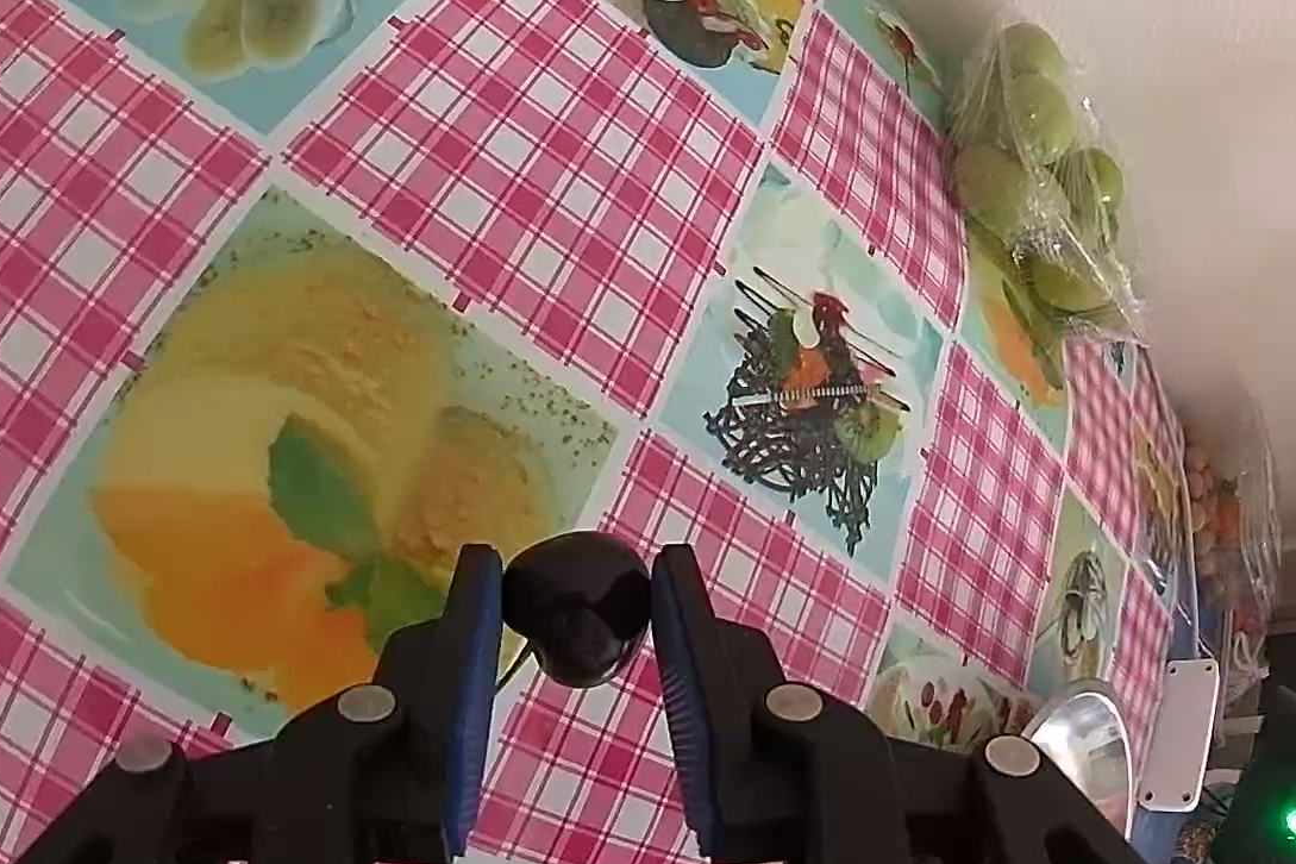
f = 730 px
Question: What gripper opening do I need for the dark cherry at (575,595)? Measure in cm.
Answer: 2.3

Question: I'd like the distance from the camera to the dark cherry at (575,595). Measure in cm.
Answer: 11.6

